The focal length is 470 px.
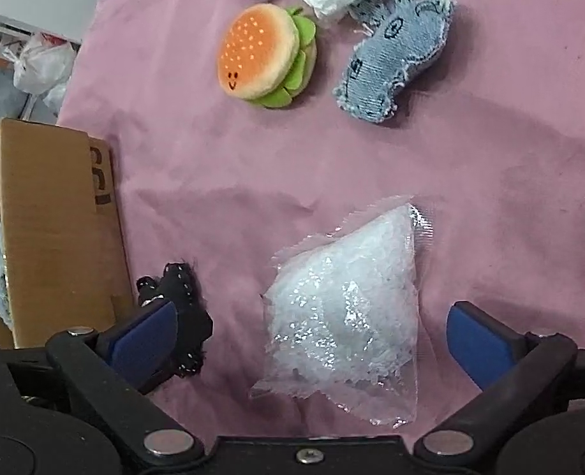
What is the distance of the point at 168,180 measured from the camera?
0.968ft

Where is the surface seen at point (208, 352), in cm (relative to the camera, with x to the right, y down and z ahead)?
(-4.8, 6.6, 26.5)

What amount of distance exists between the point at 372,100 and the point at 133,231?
21.1cm

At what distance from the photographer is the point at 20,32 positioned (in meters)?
1.26

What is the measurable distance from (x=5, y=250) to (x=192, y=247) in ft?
0.40

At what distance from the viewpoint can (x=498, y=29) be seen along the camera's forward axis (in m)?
0.15

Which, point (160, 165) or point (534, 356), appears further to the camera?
point (160, 165)

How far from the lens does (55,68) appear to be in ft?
3.92

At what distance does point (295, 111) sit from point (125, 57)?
0.20 meters

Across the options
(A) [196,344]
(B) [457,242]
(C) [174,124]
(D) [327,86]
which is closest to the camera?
(B) [457,242]

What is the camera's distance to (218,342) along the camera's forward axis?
10.20 inches

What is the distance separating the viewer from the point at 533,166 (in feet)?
0.46

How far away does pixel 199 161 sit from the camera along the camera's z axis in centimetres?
27.3

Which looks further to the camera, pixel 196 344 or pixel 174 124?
pixel 174 124

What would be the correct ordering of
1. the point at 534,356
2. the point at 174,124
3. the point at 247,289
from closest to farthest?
the point at 534,356
the point at 247,289
the point at 174,124

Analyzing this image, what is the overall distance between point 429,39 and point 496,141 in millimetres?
42

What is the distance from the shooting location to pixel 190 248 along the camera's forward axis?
0.910ft

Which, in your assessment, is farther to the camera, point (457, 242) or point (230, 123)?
point (230, 123)

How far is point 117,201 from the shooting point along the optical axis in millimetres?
338

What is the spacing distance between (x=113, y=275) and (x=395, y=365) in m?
0.23

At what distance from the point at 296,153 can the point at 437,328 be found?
0.11 metres

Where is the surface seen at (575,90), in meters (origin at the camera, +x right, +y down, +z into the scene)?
(0.093, -0.046, 0.131)

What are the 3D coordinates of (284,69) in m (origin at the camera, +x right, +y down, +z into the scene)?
(-0.004, -0.073, 0.199)
